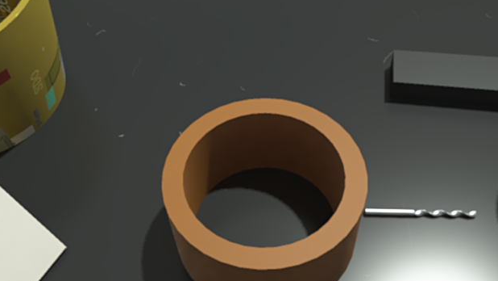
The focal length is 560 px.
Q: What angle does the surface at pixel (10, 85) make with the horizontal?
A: roughly 84 degrees
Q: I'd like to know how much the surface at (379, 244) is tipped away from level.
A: roughly 0 degrees
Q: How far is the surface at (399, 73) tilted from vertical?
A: roughly 90 degrees
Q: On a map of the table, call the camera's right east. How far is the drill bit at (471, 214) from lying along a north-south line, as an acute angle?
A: roughly 85 degrees
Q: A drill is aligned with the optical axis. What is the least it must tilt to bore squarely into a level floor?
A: roughly 38 degrees
